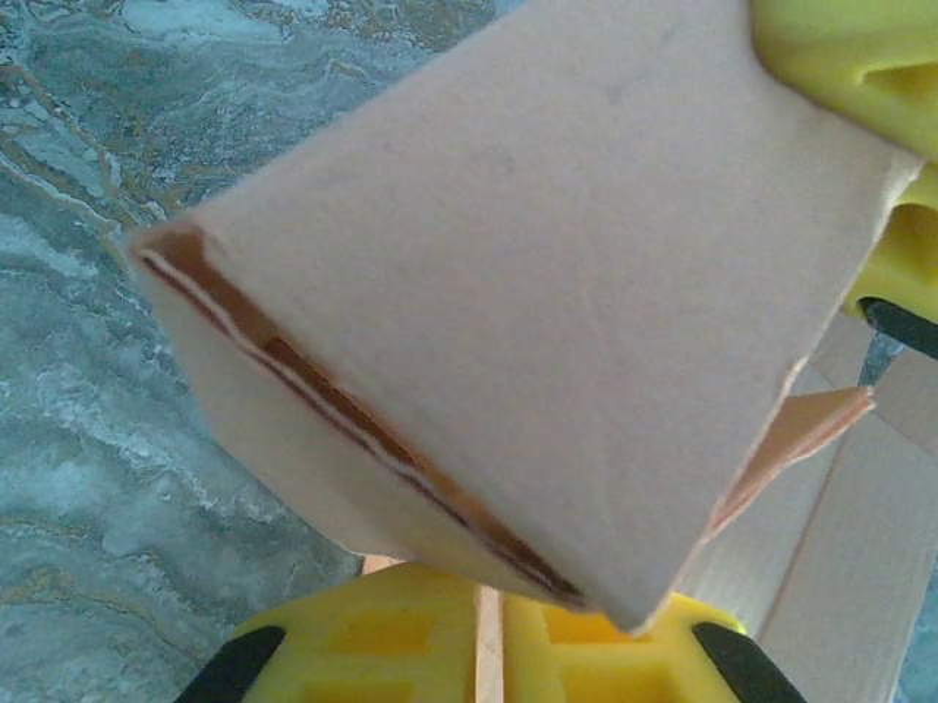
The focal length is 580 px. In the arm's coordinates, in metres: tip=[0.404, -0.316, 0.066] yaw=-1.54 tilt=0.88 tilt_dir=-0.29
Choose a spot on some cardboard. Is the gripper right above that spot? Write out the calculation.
Cardboard: at (503, 325)
Where the gripper would land: (484, 568)
Offset right in the image ~ -0.018 m (as if seen from straight overhead; perspective puts the point's pixel right of the landing spot)
Offset up in the image ~ 0.017 m
Image right, in the arm's axes = (cos(yaw), sin(yaw)) = (cos(-1.54), sin(-1.54)) = (0.031, -1.000)
Image up, in the arm's axes = (-sin(yaw), cos(yaw)) = (1.000, 0.031)
Move = offset right * image right + offset up * image up = -0.018 * (0.031, -1.000) + 0.017 * (1.000, 0.031) = (0.016, 0.019) m
Goal = tip + move = (0.404, -0.316) + (0.016, 0.019) = (0.420, -0.297) m
Length of the move = sqrt(0.016**2 + 0.019**2) = 0.025 m
Lined up (within 0.02 m)? 0.025 >= 0.02, so no
